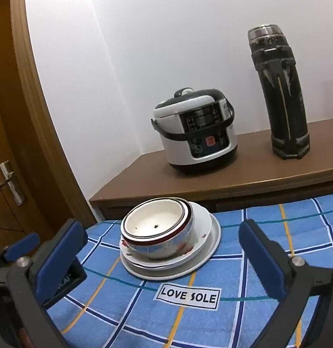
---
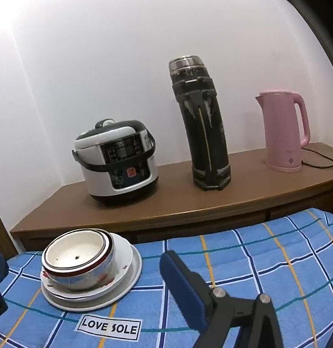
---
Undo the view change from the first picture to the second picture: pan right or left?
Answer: left
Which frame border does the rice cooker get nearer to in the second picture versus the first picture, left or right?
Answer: left
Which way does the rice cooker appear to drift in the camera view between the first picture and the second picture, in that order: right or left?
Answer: left
